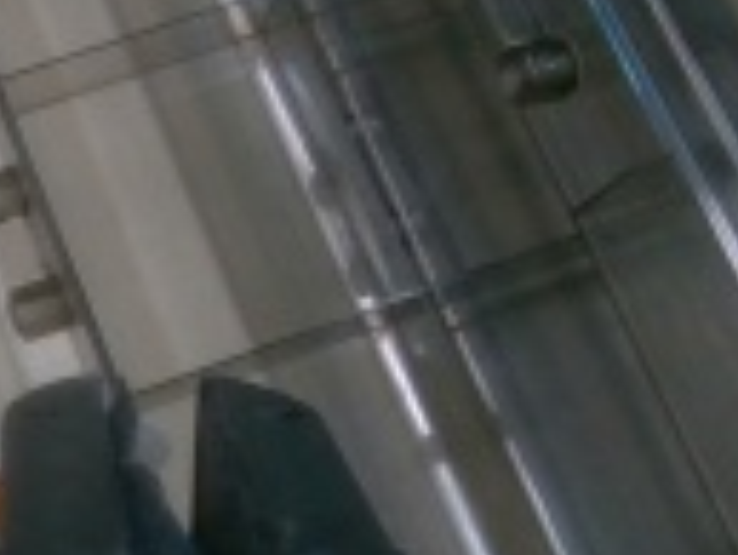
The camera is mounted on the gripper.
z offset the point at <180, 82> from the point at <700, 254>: 3.5 inches
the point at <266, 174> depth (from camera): 12.3 inches
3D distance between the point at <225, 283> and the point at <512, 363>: 2.8 inches
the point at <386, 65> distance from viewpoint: 13.2 inches
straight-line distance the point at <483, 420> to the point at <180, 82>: 4.3 inches
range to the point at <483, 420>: 12.1 inches
